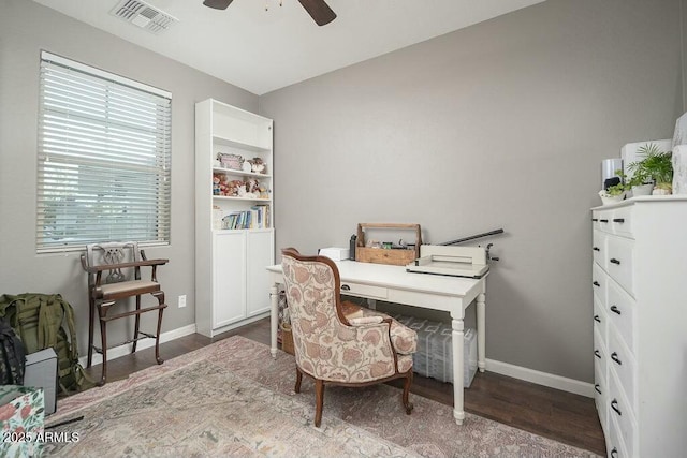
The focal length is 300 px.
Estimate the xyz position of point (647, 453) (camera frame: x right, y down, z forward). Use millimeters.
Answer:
(1022, 753, 1011)

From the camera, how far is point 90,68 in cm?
239

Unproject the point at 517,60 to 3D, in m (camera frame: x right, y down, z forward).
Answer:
(1.27, -1.23, 2.19)

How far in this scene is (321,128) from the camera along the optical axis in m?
3.23

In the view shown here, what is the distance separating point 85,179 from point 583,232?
367 centimetres

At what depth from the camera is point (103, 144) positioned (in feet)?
8.14

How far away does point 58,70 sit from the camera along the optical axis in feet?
7.36

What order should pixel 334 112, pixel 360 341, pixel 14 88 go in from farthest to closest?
pixel 334 112 > pixel 14 88 > pixel 360 341

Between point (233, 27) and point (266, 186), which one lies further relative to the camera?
point (266, 186)

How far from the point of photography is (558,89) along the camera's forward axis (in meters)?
2.06

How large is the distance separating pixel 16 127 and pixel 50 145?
0.64 feet

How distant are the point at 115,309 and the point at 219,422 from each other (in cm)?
155

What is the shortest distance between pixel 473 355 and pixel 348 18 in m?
2.71

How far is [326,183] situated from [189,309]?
1.92 metres

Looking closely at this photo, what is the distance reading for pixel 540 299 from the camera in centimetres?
214

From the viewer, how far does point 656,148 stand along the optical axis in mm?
1655

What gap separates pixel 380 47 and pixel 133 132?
91.7 inches

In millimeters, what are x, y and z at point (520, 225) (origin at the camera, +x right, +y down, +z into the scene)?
(1289, -24, 2197)

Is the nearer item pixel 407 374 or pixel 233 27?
pixel 407 374

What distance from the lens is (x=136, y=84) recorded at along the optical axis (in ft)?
8.76

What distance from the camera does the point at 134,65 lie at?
2.64 meters

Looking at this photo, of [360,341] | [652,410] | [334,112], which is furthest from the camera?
[334,112]

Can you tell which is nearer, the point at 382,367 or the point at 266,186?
the point at 382,367
